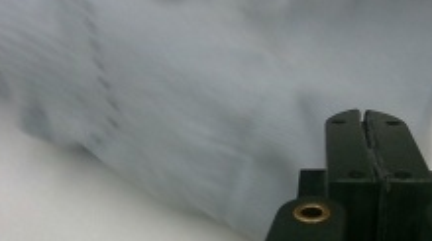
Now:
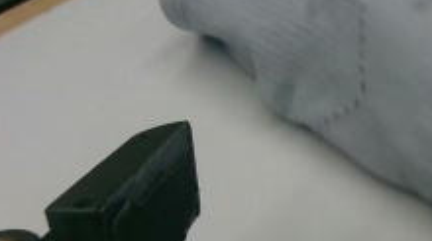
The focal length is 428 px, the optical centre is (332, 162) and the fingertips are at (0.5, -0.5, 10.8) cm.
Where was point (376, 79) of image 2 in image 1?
[123, 92]
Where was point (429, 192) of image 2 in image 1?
[214, 212]
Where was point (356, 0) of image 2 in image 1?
out of view
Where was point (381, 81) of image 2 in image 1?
[130, 94]
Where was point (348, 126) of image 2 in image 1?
[115, 150]
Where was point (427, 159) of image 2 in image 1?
[203, 176]
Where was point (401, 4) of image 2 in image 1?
out of view
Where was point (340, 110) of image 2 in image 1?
[100, 133]
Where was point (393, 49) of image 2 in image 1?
[136, 55]
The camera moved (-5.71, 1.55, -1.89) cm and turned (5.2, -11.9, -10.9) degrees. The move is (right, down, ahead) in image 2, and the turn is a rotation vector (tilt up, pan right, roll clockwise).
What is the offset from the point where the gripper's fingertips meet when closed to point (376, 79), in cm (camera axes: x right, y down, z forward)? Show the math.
In image 1: (123, 92)
Lens distortion: small
Corrected for the turn = (123, 92) rotated by (-5.2, 11.9, 10.9) degrees = (237, 108)
Shift in x = 237 - 376 = -139 px
Pixels from centre = 237 - 332 = -95 px
Depth = (focal length · move right - pixels from centre · move ahead) / shift = (428 · (-5.71) - (-95) · (-1.89)) / (-139) = (-2443.88 - 179.55) / (-139) = -2623.43 / (-139) = 18.9 cm
Right of the camera = (x - centre x) · depth / focal length = (376 - 332) · 18.9 / 428 = 1.9 cm
Down from the camera = (y - centre y) · depth / focal length = (79 - 162) · 18.9 / 428 = -3.7 cm
From the fingertips = (right, down, depth) - fingertips = (1.9, -3.7, 18.9) - (0.5, -0.5, 10.8) = (1.4, -3.2, 8.1) cm
Between the fingers? no
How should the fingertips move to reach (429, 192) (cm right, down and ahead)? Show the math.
In image 1: (214, 212)
Lens distortion: small
Corrected for the turn = (214, 212) rotated by (-5.2, 11.9, 10.9) degrees = (294, 235)
Shift in x = 294 - 429 = -135 px
Pixels from centre = 294 - 332 = -38 px
Depth = (focal length · move right - pixels from centre · move ahead) / shift = (428 · (-5.71) - (-38) · (-1.89)) / (-135) = (-2443.88 - 71.82) / (-135) = -2515.7 / (-135) = 18.6 cm
Right of the camera = (x - centre x) · depth / focal length = (429 - 332) · 18.6 / 428 = 4.2 cm
Down from the camera = (y - centre y) · depth / focal length = (192 - 162) · 18.6 / 428 = 1.3 cm
From the fingertips = (right, down, depth) - fingertips = (4.2, 1.3, 18.6) - (0.5, -0.5, 10.8) = (3.7, 1.8, 7.8) cm
Between the fingers? no
